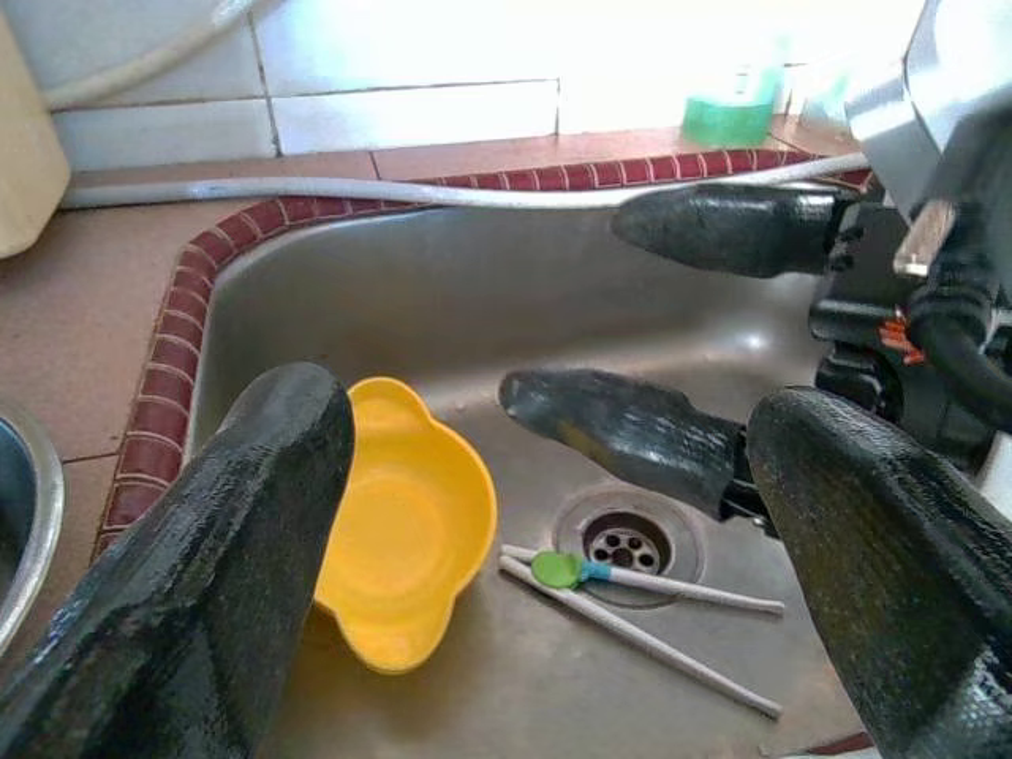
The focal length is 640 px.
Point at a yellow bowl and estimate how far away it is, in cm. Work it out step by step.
Position in the image: (405, 538)
Opposite edges: (386, 674), (431, 411)
Apparent size = √((431 - 386)² + (674 - 411)²) = 267 px
Real size ≈ 13.0 cm
Distance from the camera = focal length · real size / apparent size = 640 · 13.0 / 267 = 31.2 cm
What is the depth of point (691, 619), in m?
0.344
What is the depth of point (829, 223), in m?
0.189
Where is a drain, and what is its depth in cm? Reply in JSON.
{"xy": [630, 543], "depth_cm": 38.6}
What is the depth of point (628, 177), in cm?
41.4
